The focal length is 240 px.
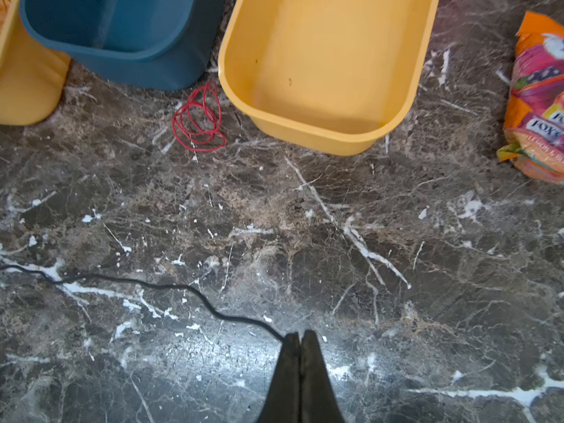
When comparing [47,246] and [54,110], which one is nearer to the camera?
[47,246]

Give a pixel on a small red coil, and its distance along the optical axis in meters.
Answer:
(200,117), 0.270 meters

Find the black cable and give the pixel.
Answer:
(155, 286)

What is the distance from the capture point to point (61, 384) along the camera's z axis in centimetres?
25.3

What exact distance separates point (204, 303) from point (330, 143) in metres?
0.188

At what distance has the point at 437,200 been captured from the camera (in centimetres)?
22.3

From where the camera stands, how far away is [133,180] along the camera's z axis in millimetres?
271

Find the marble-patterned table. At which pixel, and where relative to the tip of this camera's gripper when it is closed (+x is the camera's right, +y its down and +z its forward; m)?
(365,256), offset (0.076, -0.008, 0.132)

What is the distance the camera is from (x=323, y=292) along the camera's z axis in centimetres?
22.8

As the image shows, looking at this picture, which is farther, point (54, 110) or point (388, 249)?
point (54, 110)

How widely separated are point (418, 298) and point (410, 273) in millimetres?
22

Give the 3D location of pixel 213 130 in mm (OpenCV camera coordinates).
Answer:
(-72, -82, 263)

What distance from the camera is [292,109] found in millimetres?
252

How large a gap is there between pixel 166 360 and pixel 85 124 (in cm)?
25.8

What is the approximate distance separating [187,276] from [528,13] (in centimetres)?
42.0

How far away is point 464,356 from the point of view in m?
0.203

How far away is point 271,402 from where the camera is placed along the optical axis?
0.205 feet

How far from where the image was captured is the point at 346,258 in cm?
22.9

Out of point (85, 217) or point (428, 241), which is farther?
point (85, 217)

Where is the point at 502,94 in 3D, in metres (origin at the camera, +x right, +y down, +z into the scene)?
(0.231, -0.114, 0.227)
